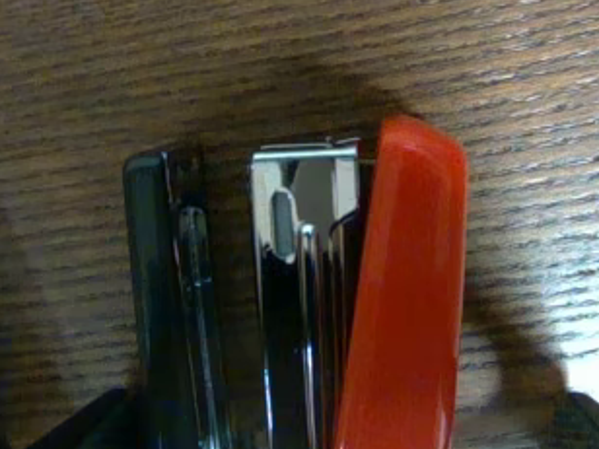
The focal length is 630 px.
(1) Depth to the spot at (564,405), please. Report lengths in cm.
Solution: ~8.9 centimeters
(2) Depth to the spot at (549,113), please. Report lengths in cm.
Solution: ~8.5 centimeters
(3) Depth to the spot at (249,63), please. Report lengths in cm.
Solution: ~8.7 centimeters
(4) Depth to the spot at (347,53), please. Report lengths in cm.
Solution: ~8.6 centimeters
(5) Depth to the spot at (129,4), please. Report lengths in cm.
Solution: ~8.7 centimeters
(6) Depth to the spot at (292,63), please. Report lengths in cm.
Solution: ~8.7 centimeters
